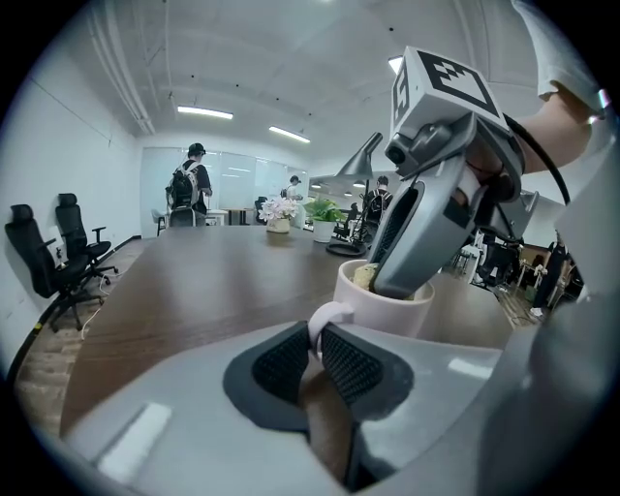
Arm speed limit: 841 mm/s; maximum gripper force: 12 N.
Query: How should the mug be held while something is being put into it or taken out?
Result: Grip it firmly by the handle and keep it upright so it doesn't tip over.
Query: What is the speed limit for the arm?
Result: The arm's speed limit is 841 mm/s.
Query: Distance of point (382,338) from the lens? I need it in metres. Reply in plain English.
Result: Point (382,338) has a depth from the camera of 0.07 m.
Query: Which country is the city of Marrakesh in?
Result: Morocco
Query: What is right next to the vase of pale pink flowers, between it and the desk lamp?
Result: A green potted plant
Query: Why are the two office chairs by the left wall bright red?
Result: They aren't red; the two office chairs by the left wall are black.
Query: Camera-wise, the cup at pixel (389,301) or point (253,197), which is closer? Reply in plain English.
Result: Between point (253,197) and the cup at pixel (389,301), the nearer to the camera turns out to be the cup at pixel (389,301).
